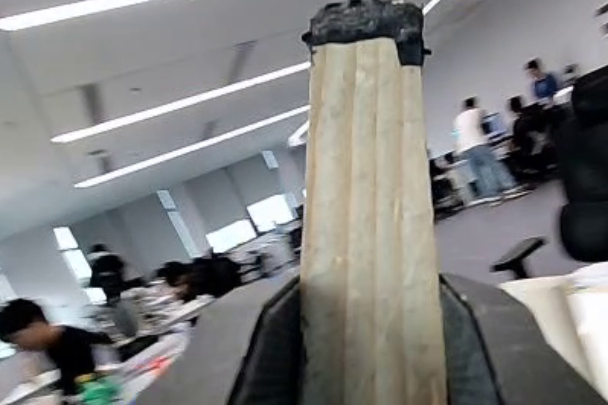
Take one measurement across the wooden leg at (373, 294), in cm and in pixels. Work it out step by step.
Physical size ≈ 2.6 cm
Edges: (302, 300), (439, 290)
Apparent size = sqrt((439 - 302)^2 + (300 - 290)^2) = 137 px
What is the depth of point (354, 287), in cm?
8.9
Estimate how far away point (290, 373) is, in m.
0.078
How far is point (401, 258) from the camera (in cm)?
9.2
